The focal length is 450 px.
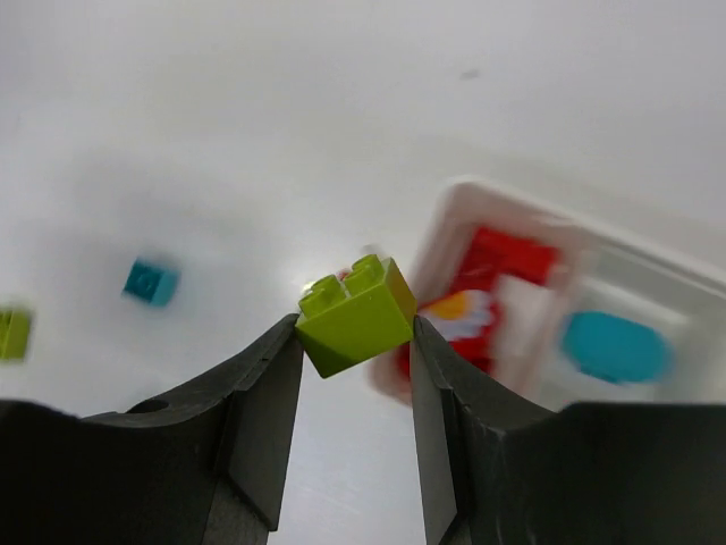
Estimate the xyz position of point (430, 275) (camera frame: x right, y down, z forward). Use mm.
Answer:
(38, 4, 293)

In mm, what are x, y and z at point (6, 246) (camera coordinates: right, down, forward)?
(-342, -21, 411)

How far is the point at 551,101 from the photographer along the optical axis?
34.2 centimetres

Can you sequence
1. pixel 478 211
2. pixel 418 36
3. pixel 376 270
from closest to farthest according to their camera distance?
1. pixel 376 270
2. pixel 478 211
3. pixel 418 36

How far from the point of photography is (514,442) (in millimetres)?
44

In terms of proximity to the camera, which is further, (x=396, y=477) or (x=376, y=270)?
(x=396, y=477)

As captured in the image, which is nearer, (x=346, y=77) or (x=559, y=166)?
(x=559, y=166)

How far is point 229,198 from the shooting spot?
37.8 cm

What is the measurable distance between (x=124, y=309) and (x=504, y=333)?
1.047 feet

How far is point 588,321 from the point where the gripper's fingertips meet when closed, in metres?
0.207

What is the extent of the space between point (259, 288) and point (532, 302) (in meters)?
0.215

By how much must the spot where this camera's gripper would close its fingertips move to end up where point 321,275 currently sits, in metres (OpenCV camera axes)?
(-0.035, -0.014, 0.210)

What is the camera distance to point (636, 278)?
0.292 metres

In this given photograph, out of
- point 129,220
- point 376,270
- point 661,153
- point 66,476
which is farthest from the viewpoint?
point 129,220

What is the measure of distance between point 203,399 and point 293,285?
0.285 metres

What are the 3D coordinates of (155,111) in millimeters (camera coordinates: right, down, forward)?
(-196, -142, 398)

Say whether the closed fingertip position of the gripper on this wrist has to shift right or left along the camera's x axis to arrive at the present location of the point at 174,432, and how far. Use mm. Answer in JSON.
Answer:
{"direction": "left", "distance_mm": 19}

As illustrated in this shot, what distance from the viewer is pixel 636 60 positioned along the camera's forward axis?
33.4cm

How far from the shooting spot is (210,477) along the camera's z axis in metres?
0.064

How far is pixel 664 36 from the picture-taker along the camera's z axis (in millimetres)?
332

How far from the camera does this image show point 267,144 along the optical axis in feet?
1.238

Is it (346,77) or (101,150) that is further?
(101,150)

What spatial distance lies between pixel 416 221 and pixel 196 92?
23.0 centimetres

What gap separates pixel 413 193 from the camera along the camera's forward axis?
353 millimetres

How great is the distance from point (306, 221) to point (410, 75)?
0.480 ft

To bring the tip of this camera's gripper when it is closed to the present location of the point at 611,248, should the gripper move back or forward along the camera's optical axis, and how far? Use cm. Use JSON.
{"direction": "forward", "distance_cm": 11.7}

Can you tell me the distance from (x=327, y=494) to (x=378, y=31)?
1.235ft
